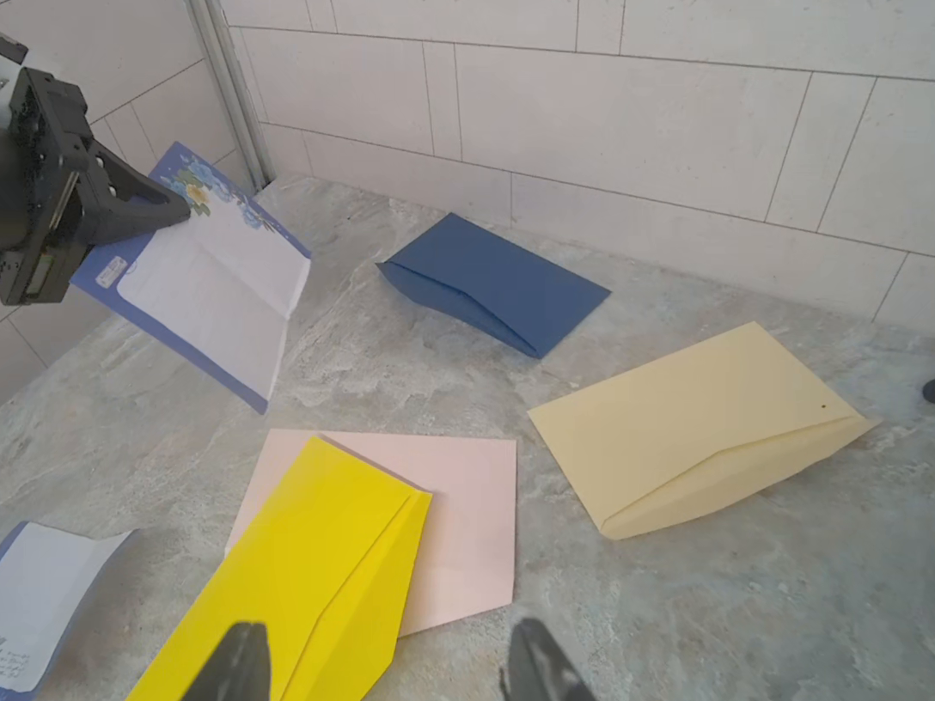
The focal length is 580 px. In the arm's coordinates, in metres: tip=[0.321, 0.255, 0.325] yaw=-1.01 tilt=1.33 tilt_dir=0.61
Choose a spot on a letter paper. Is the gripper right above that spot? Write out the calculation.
Letter paper: pixel (208, 296)
Going straight down, the gripper lands: below the image
Error right in the image ≈ -0.121 m
Error up in the image ≈ 0.218 m
Image right, in the arm's axes = (cos(yaw), sin(yaw)) = (cos(-1.01), sin(-1.01)) = (0.532, -0.847)
Image up, in the arm's axes = (-sin(yaw), cos(yaw)) = (0.847, 0.532)
Move = error right · image right + error up · image up = -0.121 · (0.532, -0.847) + 0.218 · (0.847, 0.532) = (0.120, 0.218) m
New position = tip + move = (0.321, 0.255) + (0.120, 0.218) = (0.441, 0.473) m
Distance to move = √(0.120² + 0.218²) = 0.249 m
Lined up (within 0.02 m)? 0.249 ≥ 0.02, so no
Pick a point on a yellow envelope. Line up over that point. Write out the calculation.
Yellow envelope: pixel (298, 589)
Going straight down, the gripper lands: below the image
Error right in the image ≈ -0.124 m
Error up in the image ≈ 0.160 m
Image right, in the arm's axes = (cos(yaw), sin(yaw)) = (cos(-1.01), sin(-1.01)) = (0.532, -0.847)
Image up, in the arm's axes = (-sin(yaw), cos(yaw)) = (0.847, 0.532)
Move = error right · image right + error up · image up = -0.124 · (0.532, -0.847) + 0.160 · (0.847, 0.532) = (0.070, 0.190) m
New position = tip + move = (0.321, 0.255) + (0.070, 0.190) = (0.391, 0.445) m
Distance to move = √(0.070² + 0.190²) = 0.202 m
Lined up already (within 0.02 m)? 0.202 ≥ 0.02, so no
